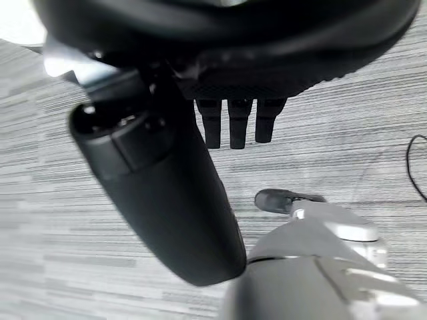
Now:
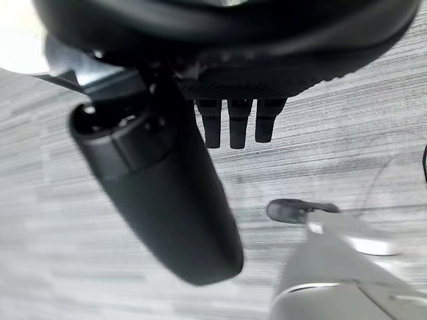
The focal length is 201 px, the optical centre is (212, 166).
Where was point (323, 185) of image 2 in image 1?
[313, 177]
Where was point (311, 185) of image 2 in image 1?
[302, 177]
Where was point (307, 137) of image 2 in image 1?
[302, 129]
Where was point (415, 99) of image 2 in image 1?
[408, 98]
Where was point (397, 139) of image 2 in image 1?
[388, 136]
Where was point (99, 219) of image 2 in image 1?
[91, 202]
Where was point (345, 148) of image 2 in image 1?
[337, 142]
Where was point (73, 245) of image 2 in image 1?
[64, 226]
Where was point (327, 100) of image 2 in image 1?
[322, 94]
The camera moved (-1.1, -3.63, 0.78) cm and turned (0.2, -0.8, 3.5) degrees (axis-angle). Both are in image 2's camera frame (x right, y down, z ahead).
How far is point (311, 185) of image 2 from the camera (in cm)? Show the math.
In image 1: (302, 177)
Lens distortion: small
Corrected for the turn = (302, 177) rotated by (-0.2, 0.8, -3.5) degrees = (306, 172)
Parallax in y = 172 - 185 = -13 px
Pixels from centre = 172 - 166 = 6 px
Depth = (focal length · move down - pixels from centre · move ahead) / parallax = (201 · (-3.63) - 6 · 0.78) / (-13) = (-729.63 - 4.68) / (-13) = -734.31 / (-13) = 56.5 cm
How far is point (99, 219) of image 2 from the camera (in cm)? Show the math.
In image 1: (91, 202)
Lens distortion: small
Corrected for the turn = (91, 202) rotated by (-0.2, 0.8, -3.5) degrees = (97, 210)
Parallax in y = 210 - 219 = -9 px, too small to triangulate
Estimated depth ≈ 78.2 cm
